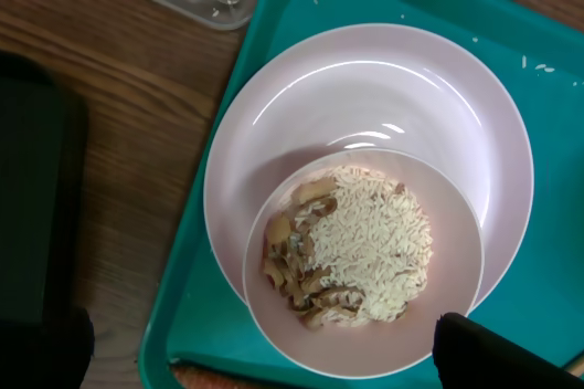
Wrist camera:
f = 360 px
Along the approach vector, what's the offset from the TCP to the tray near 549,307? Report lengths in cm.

11

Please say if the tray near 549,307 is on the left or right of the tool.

right

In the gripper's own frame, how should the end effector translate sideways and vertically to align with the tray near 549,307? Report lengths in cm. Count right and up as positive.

(19, -10)

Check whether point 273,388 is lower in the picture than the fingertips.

Yes

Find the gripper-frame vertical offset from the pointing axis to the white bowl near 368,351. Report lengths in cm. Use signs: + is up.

-9

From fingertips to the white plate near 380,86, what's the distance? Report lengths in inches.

6

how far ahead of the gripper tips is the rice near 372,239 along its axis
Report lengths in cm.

10

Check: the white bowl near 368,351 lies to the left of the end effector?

No

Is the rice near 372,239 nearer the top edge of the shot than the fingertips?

Yes

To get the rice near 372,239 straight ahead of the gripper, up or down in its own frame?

down

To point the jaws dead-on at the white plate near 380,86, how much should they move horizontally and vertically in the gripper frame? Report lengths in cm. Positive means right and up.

(7, 4)

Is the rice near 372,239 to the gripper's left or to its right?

right

